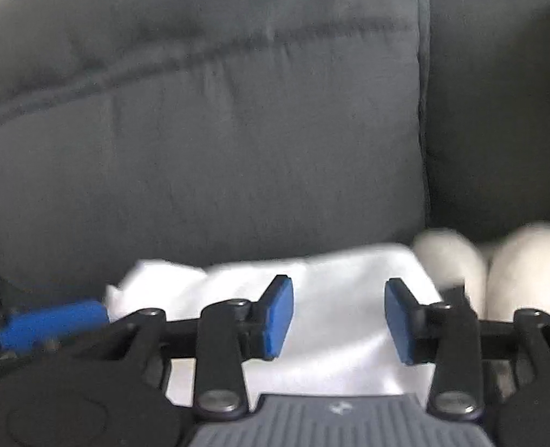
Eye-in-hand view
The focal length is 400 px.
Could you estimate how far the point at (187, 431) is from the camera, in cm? 5.5 centimeters
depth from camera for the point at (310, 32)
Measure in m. 0.318 meters
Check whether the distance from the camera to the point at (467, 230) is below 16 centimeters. No
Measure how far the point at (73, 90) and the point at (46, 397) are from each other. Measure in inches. 15.8 inches
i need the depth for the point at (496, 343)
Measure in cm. 7.8 centimeters
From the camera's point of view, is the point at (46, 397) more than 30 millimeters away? Yes
